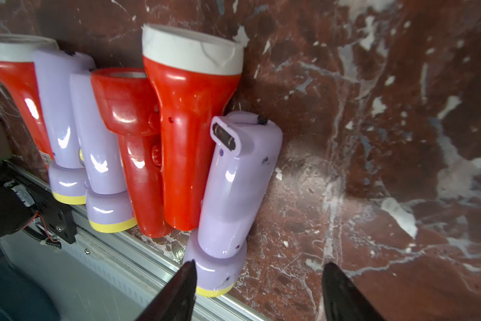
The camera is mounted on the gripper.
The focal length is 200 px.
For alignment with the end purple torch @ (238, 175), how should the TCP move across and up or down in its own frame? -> You'd move 1.1 cm left and 3.2 cm up.
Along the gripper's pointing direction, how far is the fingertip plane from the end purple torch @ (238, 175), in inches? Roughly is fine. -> 1 inch or so.
